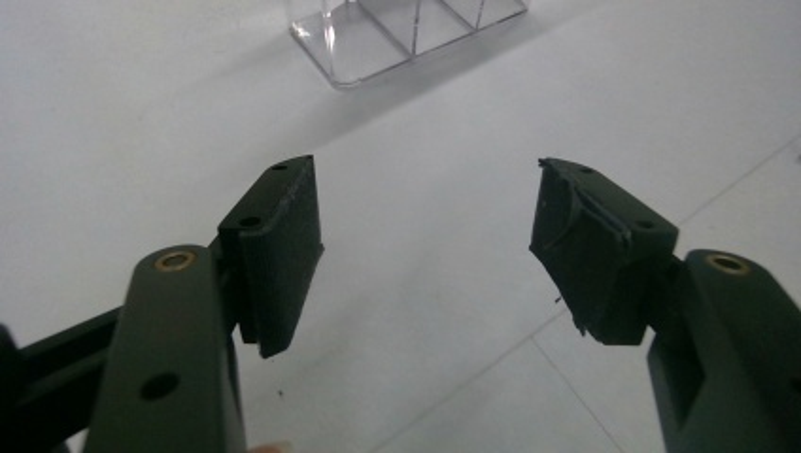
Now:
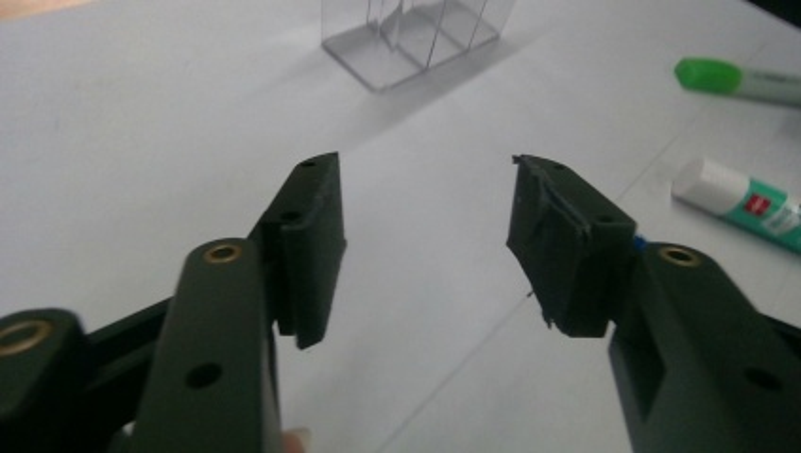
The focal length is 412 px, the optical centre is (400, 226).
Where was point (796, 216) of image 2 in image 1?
out of view
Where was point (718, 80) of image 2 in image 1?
out of view
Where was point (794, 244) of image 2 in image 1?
out of view
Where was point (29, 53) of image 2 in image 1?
out of view
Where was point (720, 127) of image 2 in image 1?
out of view
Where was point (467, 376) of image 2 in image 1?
hidden
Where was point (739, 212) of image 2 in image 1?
out of view
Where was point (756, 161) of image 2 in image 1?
out of view
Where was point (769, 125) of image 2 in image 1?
out of view
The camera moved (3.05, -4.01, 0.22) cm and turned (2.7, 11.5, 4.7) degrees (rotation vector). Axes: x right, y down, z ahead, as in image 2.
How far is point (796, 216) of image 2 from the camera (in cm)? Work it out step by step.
Same point in image 1: out of view, so can't triangulate
Depth ≈ 21.7 cm
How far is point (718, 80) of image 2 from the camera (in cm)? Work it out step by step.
Same point in image 1: out of view, so can't triangulate
Depth ≈ 30.3 cm
